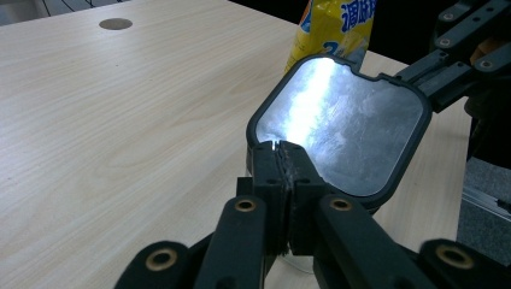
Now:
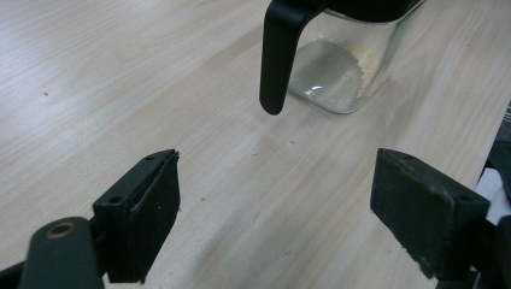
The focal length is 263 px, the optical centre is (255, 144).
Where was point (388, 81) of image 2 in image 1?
hidden
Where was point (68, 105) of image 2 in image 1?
[15, 261]
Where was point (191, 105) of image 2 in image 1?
hidden
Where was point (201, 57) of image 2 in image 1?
[173, 193]
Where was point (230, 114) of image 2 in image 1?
hidden
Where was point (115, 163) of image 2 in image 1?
out of view
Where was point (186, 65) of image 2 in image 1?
[156, 204]
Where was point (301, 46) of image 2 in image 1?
hidden
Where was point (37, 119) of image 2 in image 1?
out of view
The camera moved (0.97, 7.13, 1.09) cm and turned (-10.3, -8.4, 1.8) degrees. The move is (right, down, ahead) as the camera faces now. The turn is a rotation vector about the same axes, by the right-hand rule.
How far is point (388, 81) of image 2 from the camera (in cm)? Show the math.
Same point in image 1: hidden, so can't triangulate
Depth ≈ 18.9 cm
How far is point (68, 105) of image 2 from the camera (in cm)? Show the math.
Same point in image 1: (15, 261)
Lens distortion: small
Without the rotation = (15, 261) rotated by (10.3, 8.4, -1.8) degrees = (91, 205)
Parallax in y = 205 - 105 = 100 px
Pixels from centre = 205 - 144 = 61 px
Depth = (focal length · move down - pixels from centre · move ahead) / parallax = (263 · 7.13 - 61 · 1.09) / 100 = (1875.19 - 66.49) / 100 = 1808.7 / 100 = 18.1 cm
